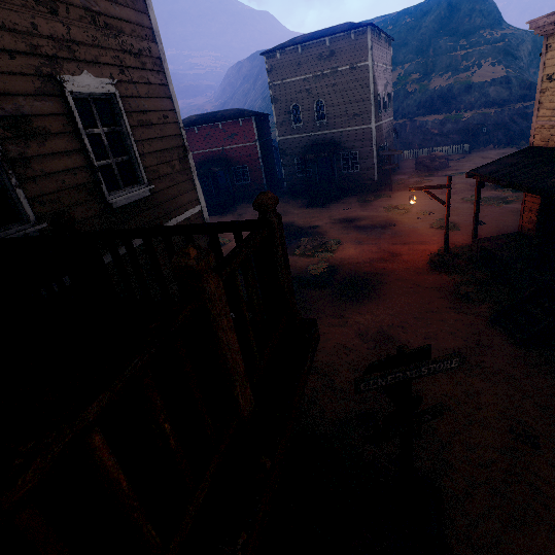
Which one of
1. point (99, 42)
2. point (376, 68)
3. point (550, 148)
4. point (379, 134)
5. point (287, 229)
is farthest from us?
point (379, 134)

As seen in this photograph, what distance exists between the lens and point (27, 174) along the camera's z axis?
383cm

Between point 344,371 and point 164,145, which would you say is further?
point 344,371

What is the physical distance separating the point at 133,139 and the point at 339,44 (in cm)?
2270

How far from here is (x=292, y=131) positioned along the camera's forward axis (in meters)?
26.3

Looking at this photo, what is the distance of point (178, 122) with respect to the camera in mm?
6391

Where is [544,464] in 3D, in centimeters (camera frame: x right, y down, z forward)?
(491, 344, 593)

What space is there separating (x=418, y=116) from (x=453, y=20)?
79.3 ft

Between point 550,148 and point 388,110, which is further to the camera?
point 388,110

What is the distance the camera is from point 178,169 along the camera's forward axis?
6.39 meters

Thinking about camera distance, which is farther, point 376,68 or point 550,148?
point 376,68

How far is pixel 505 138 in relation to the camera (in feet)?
109

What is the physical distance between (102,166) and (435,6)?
59512 mm

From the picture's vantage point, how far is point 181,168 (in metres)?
6.48

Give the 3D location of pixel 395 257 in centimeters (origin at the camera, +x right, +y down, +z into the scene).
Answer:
(542, -90, 1471)

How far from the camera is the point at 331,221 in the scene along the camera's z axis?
68.6 ft

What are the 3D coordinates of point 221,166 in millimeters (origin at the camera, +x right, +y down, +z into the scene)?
(-4523, -9211, 27165)

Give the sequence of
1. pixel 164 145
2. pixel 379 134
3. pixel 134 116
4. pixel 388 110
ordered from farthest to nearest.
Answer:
pixel 388 110, pixel 379 134, pixel 164 145, pixel 134 116

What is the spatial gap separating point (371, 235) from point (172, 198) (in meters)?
13.6

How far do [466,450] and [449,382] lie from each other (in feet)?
5.89

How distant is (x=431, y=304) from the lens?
1104 cm

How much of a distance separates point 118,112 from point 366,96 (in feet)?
72.9

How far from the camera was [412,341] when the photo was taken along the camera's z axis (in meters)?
9.57
